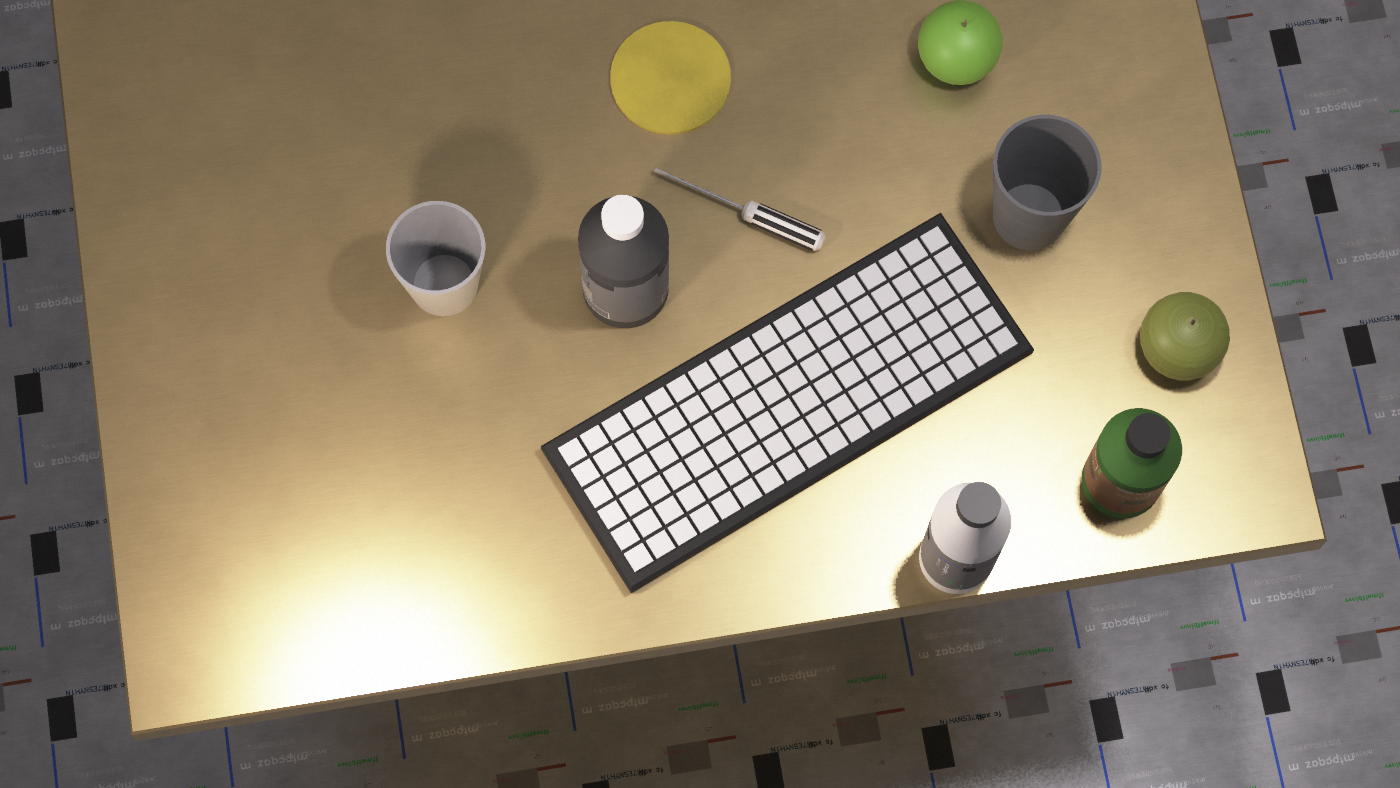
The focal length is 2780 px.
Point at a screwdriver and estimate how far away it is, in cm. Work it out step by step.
Pixel: (769, 219)
Edge pixels: (655, 169), (822, 242)
Size in pixels = sqrt((822 - 655)^2 + (242 - 169)^2) = 182 px
Real size ≈ 14.2 cm
Distance from the camera = focal length * real size / size in pixels = 2780 * 14.2 / 182 = 216.9 cm
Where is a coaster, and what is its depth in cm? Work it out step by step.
Pixel: (670, 77)
Edge pixels: (610, 77), (730, 77)
Size in pixels = 730 - 610 = 120 px
Real size ≈ 9.4 cm
Distance from the camera = focal length * real size / size in pixels = 2780 * 9.4 / 120 = 217.8 cm
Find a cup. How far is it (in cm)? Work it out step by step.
Pixel: (1042, 179)
Edge pixels: (1047, 115), (1047, 245)
Size in pixels = 245 - 115 = 130 px
Real size ≈ 10.1 cm
Distance from the camera = focal length * real size / size in pixels = 2780 * 10.1 / 130 = 216.0 cm
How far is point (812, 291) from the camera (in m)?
2.118
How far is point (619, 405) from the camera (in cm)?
209.0
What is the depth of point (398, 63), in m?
2.184
